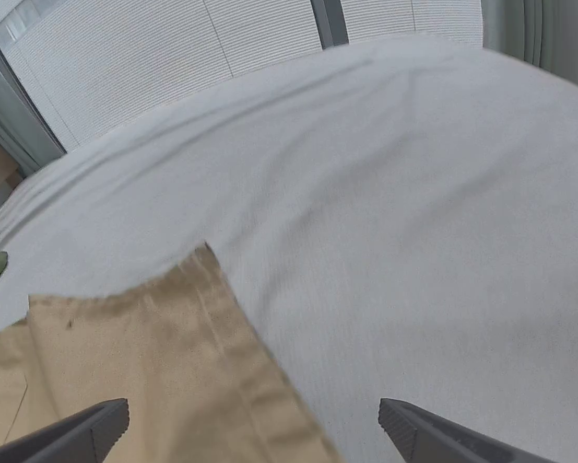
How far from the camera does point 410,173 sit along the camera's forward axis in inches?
9.90

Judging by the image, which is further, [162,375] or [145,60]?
[145,60]

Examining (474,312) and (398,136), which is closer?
(474,312)

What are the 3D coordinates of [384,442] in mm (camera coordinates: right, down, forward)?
(49, 97, 102)

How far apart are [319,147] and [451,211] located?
17.5 cm

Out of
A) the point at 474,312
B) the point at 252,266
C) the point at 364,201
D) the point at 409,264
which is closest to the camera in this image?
the point at 474,312

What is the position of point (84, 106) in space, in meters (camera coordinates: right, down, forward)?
(-0.911, -0.610, 0.991)

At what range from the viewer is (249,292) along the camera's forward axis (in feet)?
0.61

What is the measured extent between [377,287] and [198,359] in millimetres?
124

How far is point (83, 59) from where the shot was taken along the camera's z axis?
869 mm

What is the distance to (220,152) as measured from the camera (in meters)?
0.40

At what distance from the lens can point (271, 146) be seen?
0.37 metres

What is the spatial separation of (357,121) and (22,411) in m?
0.52

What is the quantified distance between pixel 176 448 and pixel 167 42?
1.29 meters

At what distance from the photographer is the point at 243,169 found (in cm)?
33.5

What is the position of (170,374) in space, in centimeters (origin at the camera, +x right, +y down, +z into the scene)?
(-7.6, 9.2, 14.9)

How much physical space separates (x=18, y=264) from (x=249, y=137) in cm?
48.6

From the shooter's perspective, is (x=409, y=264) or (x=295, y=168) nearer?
(x=409, y=264)

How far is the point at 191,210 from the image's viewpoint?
0.29 metres

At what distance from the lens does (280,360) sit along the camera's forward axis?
145 mm

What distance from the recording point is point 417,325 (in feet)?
0.47

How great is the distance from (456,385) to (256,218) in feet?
0.67

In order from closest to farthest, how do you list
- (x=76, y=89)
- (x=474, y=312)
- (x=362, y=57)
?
(x=474, y=312)
(x=362, y=57)
(x=76, y=89)
